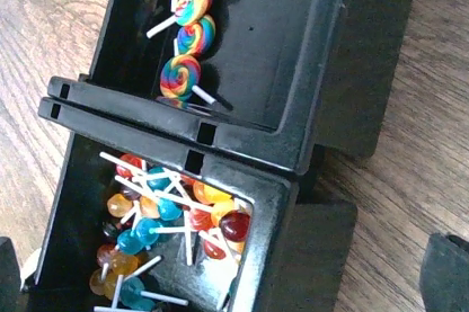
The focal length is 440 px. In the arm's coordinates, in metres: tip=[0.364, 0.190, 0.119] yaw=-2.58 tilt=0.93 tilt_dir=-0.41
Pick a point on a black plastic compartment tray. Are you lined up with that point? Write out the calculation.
Black plastic compartment tray: at (308, 42)
Going straight down, the gripper lands at: (286, 256)
Offset right in the picture ≈ 0.011 m
Offset up in the picture ≈ 0.059 m
Picture right, in the arm's axes = (cos(yaw), sin(yaw)) = (cos(-2.58), sin(-2.58)) = (-0.846, -0.533)
Picture up, in the arm's axes = (-sin(yaw), cos(yaw)) = (0.533, -0.846)
Move = offset right × picture right + offset up × picture up = 0.011 × (-0.846, -0.533) + 0.059 × (0.533, -0.846) = (0.022, -0.056) m
Target = tip + move = (0.364, 0.190) + (0.022, -0.056) = (0.386, 0.134) m
Length of the move = √(0.022² + (-0.056)²) = 0.060 m
Lined up (within 0.02 m)? 0.060 ≥ 0.02, so no
